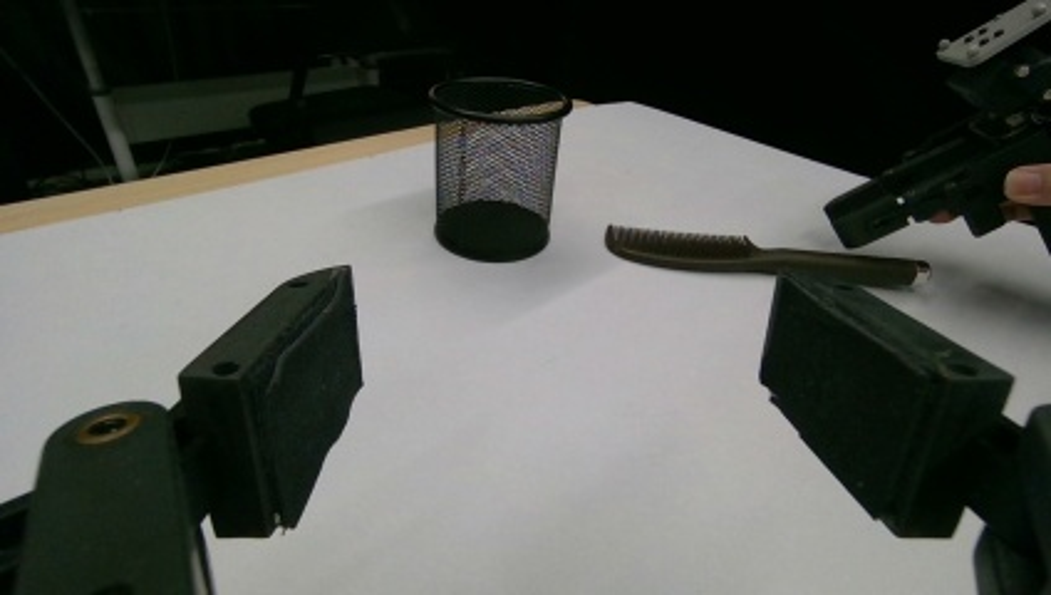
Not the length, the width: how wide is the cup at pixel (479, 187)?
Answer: 7.4 cm, roughly.
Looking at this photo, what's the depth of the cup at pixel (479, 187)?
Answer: The camera is 33.3 cm from the cup at pixel (479, 187).
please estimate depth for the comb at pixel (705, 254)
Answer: Roughly 37.5 cm.
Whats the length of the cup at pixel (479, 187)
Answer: Probably 12.7 cm.
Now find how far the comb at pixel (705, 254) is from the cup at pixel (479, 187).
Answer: Somewhere around 16.4 cm.
